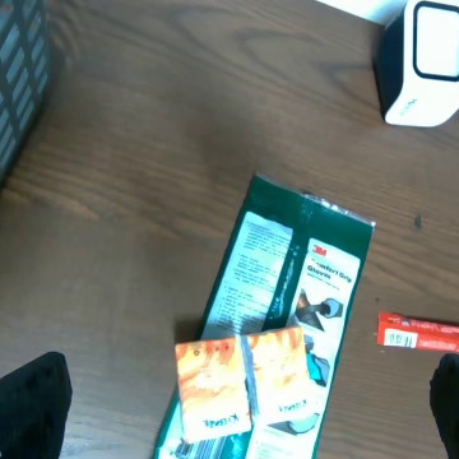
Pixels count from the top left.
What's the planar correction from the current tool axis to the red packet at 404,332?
right by 16.3 cm; down by 21.2 cm
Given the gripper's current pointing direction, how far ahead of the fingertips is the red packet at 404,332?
about 27.0 cm
